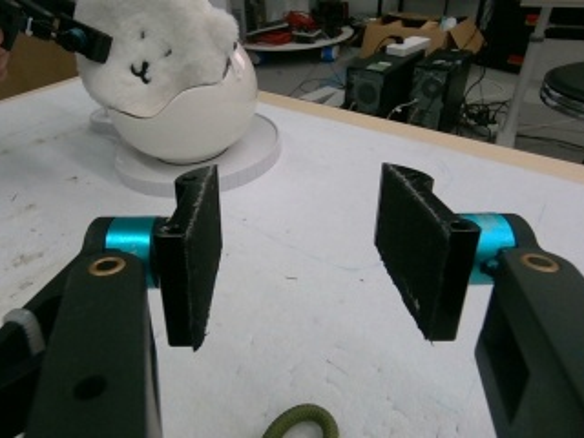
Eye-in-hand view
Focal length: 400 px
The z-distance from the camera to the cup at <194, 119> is 12.2 inches.
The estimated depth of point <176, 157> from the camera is 13.4 inches.
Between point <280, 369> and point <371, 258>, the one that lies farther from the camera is point <371, 258>.
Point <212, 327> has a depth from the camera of 9.1 inches.
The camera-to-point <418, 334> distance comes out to 8.8 inches.
